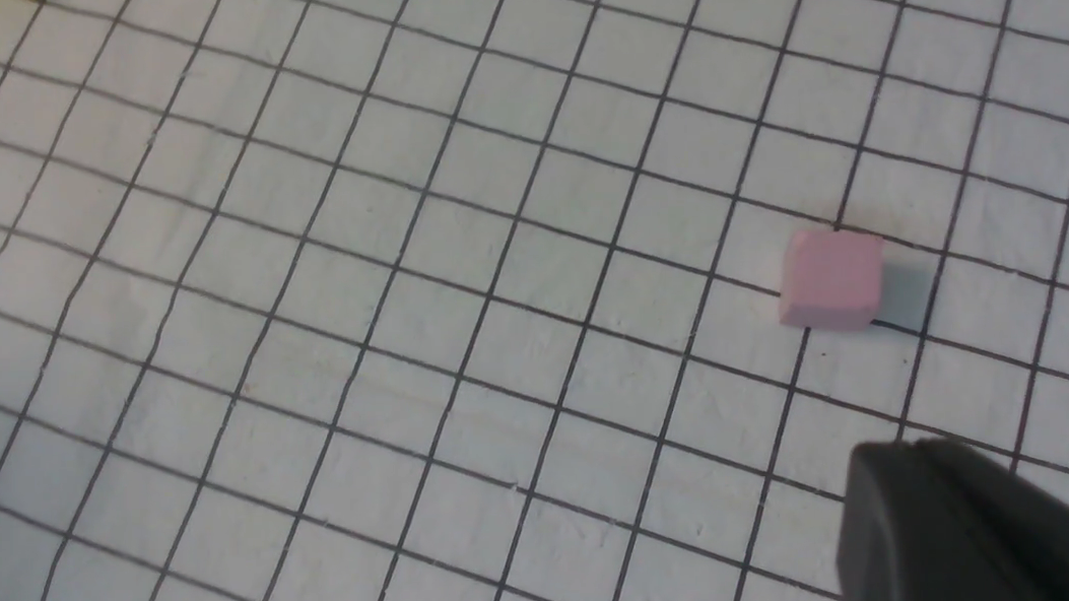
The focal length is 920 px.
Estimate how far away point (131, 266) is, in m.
0.455
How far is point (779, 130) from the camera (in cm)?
44.1
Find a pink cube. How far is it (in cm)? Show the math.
Location: (830, 296)
Edges: (783, 275), (881, 284)
Size in the image = sqrt((881 - 783)^2 + (284 - 275)^2) = 98 px
Physical size ≈ 3.9 cm
Depth = focal length * physical size / size in the image = 920 * 3.9 / 98 = 36.6 cm
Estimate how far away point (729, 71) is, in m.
0.452
